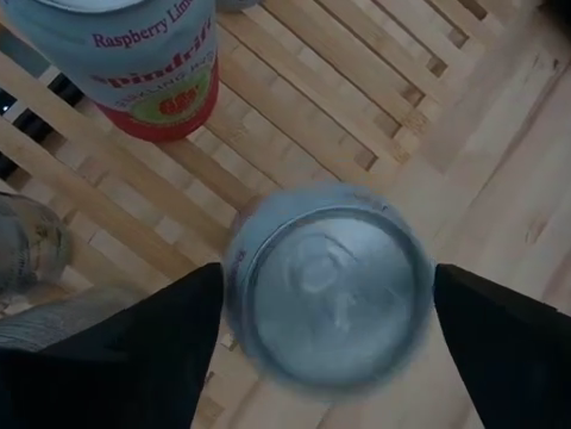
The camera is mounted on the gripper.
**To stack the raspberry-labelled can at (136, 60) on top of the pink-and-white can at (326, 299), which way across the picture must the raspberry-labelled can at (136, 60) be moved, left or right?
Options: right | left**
right

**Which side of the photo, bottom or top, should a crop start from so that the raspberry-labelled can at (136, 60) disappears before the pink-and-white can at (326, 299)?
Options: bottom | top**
top

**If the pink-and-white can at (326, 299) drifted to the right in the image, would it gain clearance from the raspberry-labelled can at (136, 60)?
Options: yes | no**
yes

